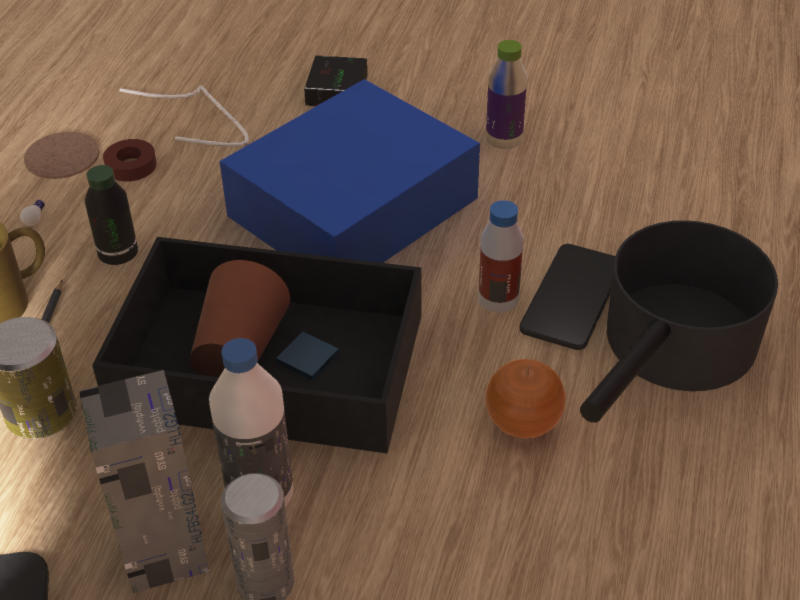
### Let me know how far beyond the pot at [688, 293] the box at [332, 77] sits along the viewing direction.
Around 0.3 metres.

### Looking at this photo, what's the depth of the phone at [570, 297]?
Around 1.4 metres.

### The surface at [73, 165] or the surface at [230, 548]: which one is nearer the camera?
The surface at [230, 548].

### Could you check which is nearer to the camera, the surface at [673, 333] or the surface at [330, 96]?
The surface at [673, 333].

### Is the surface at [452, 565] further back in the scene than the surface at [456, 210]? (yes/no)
No.

